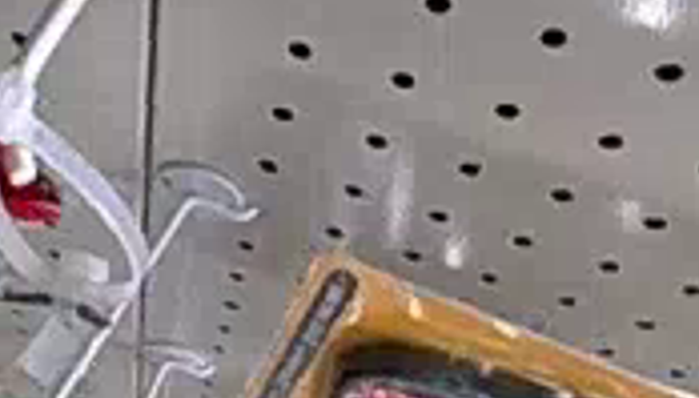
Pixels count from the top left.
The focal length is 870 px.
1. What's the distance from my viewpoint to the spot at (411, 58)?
Somewhere near 23.4 cm.
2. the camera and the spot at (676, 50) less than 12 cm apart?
No.
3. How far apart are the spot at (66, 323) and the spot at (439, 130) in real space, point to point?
They're about 13.3 cm apart.
